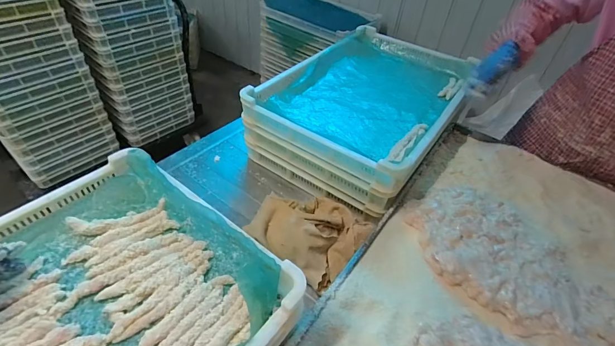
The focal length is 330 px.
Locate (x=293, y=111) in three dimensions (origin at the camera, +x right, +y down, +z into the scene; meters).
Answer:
(-0.033, -0.144, 0.771)

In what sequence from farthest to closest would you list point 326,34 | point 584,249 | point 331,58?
point 326,34, point 331,58, point 584,249

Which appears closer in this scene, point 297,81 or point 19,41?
point 297,81

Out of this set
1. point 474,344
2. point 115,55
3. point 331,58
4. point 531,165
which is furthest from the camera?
point 115,55

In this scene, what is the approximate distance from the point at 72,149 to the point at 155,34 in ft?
2.252

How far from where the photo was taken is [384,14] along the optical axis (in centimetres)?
203.8

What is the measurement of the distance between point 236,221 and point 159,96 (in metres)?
1.374

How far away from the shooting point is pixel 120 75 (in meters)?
1.592

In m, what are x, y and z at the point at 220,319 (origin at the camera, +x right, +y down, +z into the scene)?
(-0.106, 0.179, 0.403)

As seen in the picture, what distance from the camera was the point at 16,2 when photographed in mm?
1177

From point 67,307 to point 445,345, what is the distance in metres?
0.498

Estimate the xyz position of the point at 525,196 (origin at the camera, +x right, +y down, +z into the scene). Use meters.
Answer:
(0.451, 0.048, 0.683)

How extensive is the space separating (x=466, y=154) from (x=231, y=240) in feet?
2.009

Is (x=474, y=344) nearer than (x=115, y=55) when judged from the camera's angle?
Yes

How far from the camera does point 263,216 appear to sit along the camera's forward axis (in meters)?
0.643

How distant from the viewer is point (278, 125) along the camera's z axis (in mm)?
701

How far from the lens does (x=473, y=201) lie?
25.03 inches

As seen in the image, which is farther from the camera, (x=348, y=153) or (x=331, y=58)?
(x=331, y=58)

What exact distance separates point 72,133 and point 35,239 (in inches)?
52.42

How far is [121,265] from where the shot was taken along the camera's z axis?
444 millimetres

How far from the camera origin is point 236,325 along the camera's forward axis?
1.292 ft

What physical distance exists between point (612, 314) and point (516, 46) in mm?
551

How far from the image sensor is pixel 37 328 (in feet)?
1.250
